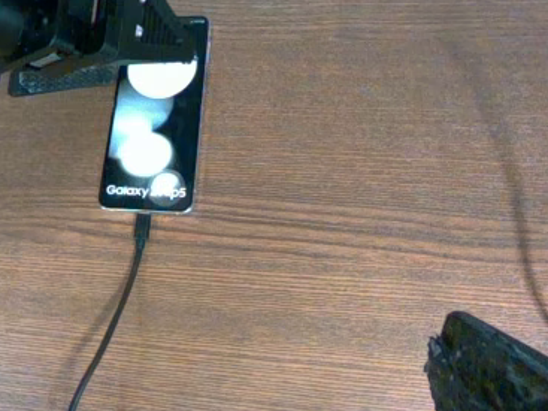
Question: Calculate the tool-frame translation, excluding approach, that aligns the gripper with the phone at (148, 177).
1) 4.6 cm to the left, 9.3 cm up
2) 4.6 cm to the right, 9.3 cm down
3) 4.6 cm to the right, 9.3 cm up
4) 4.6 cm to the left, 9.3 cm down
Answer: 4

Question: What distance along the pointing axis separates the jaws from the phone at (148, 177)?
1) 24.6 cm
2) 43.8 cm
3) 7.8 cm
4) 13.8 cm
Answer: 1

